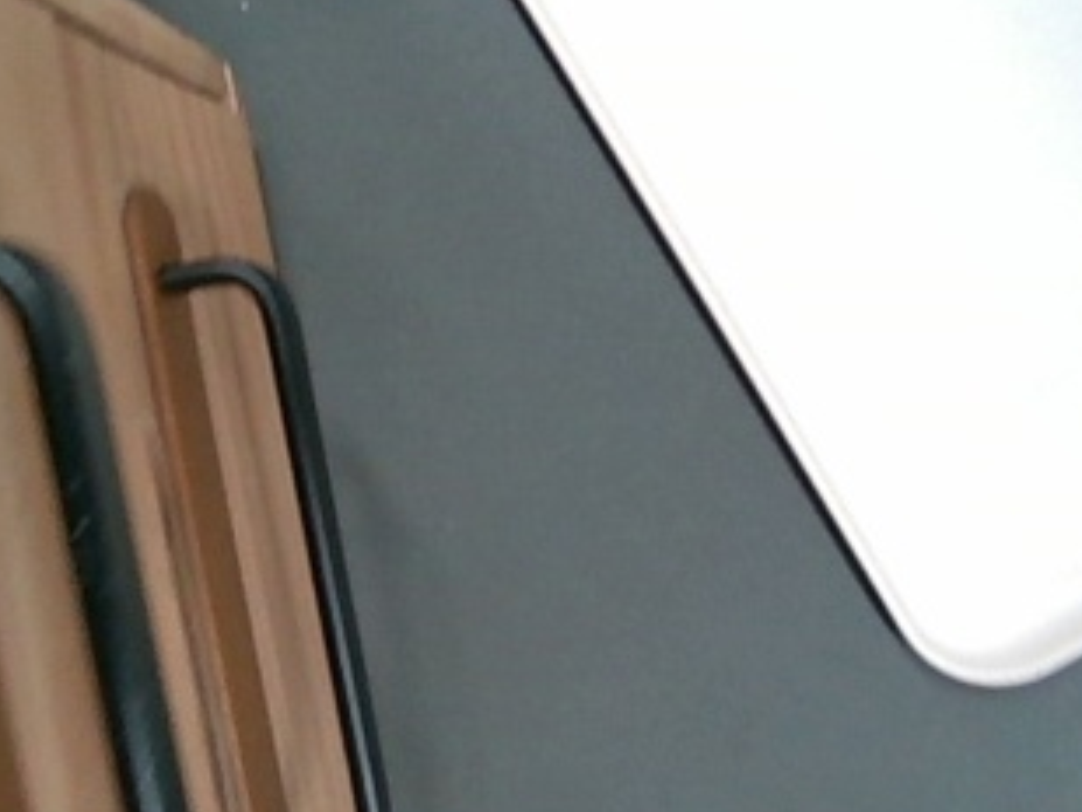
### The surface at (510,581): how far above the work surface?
0.0 cm

